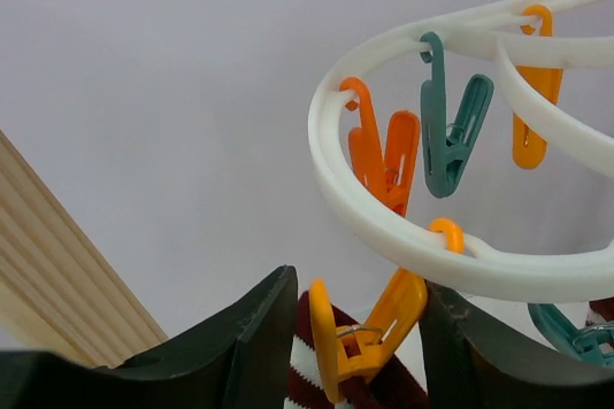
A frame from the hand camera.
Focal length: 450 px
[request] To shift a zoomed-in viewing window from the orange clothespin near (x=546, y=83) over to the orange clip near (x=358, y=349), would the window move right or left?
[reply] left
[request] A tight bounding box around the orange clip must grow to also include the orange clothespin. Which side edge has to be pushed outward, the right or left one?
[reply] right
